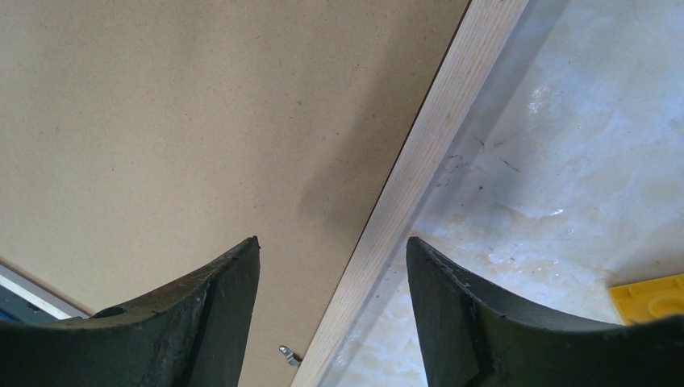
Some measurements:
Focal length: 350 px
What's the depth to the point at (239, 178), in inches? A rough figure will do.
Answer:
7 inches
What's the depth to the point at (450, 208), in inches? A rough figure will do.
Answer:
6 inches
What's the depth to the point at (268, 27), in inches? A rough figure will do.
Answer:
6 inches
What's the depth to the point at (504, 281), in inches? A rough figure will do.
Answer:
7 inches
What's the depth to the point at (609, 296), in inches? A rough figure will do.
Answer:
6 inches
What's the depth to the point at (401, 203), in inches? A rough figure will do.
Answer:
6 inches
